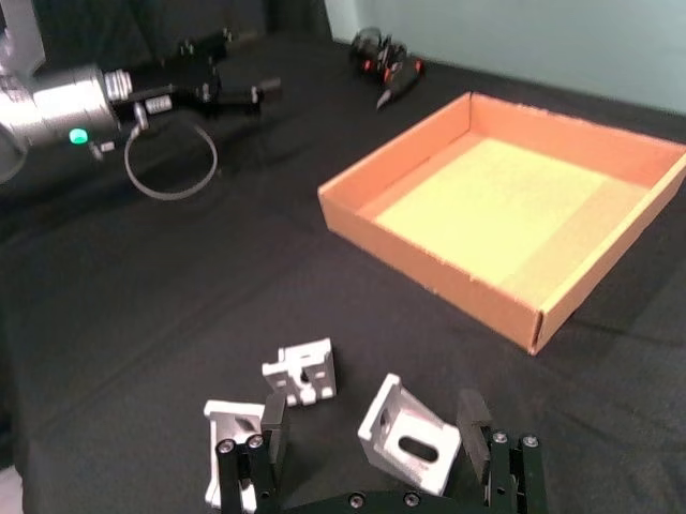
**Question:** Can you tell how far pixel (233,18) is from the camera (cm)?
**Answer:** It's 84.0 cm away.

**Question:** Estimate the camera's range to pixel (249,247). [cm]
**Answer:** 37.4 cm from the camera.

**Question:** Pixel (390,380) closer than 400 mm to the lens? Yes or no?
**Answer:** Yes

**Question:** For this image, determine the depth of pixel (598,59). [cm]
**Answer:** Depth: 68.8 cm.

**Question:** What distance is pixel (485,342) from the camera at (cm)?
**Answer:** The depth is 26.6 cm.

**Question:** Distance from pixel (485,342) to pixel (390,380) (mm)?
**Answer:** Estimated: 85 mm.

